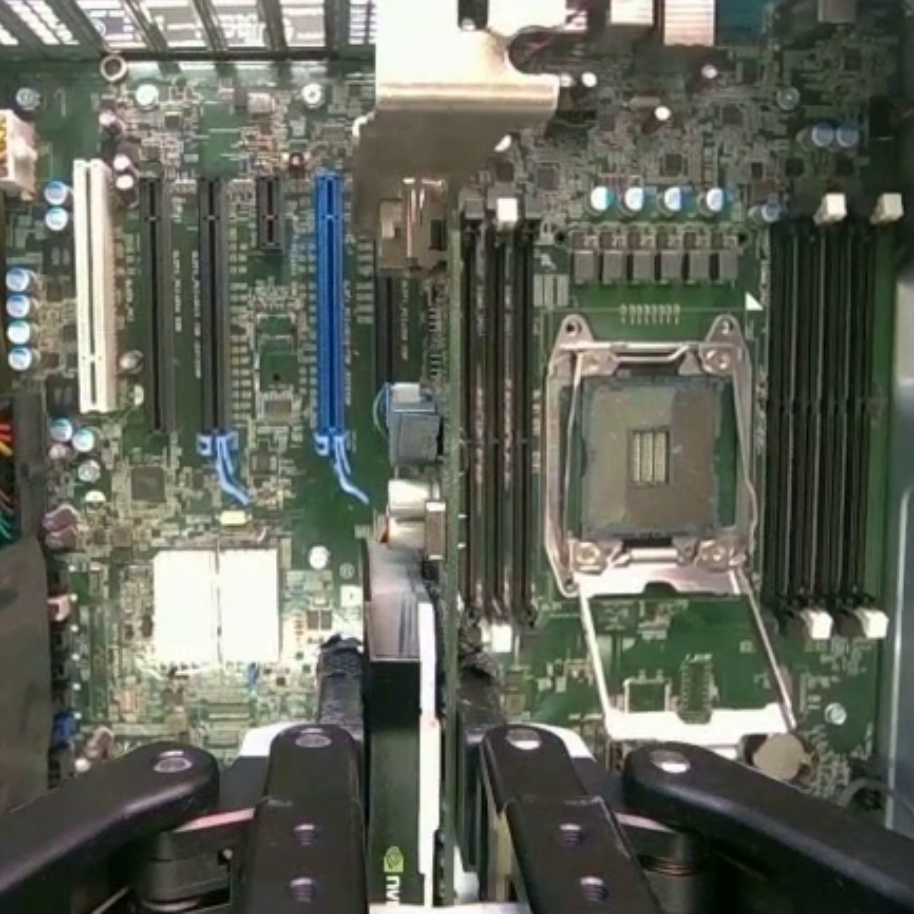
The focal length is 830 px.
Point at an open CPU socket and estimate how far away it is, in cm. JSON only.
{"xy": [646, 452], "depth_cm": 30.2}
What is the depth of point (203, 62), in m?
0.291
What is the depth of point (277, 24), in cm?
26.6
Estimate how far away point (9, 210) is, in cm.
29.3
